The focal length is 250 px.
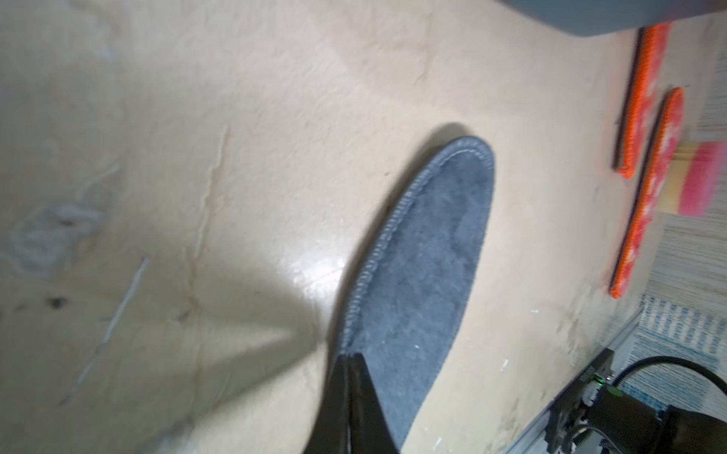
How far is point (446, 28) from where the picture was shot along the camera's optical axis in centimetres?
10.2

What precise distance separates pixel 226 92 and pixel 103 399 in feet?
0.28

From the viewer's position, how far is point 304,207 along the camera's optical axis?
0.09 meters

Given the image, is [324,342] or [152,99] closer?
[152,99]

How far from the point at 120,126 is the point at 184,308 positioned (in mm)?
48

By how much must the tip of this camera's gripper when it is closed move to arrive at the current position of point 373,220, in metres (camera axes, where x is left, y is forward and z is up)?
(-0.008, 0.008, 0.050)

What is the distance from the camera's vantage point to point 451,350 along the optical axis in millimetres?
156

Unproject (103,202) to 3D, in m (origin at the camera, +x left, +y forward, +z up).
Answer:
(0.060, 0.061, 0.004)

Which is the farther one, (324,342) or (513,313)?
(513,313)

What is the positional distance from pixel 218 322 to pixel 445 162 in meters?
0.10

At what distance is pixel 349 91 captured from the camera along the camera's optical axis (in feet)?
0.28

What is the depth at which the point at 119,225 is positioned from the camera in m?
0.06

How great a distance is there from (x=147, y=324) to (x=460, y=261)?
0.13 meters

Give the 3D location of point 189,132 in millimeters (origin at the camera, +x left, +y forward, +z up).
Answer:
(43, 67, 22)

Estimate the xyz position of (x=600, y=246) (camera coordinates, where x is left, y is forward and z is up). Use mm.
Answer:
(-269, 273, -26)

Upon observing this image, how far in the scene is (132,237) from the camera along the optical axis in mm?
66

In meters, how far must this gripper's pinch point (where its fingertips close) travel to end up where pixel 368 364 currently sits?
0.03

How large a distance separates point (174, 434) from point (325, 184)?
0.09m

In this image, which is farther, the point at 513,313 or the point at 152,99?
the point at 513,313

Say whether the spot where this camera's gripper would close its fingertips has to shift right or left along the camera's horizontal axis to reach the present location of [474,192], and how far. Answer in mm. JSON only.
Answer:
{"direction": "right", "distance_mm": 61}

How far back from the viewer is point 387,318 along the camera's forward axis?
0.383 feet

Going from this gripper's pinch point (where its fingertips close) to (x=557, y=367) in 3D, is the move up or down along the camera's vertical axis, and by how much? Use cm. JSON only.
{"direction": "down", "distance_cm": 10.3}

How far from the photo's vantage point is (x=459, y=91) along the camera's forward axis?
113 mm

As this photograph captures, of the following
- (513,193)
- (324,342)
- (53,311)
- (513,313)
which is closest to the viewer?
(53,311)

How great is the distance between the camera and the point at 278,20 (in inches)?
2.82

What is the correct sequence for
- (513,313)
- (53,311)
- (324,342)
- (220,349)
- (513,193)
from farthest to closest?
(513,313), (513,193), (324,342), (220,349), (53,311)

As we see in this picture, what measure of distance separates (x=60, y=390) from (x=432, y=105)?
14.4cm
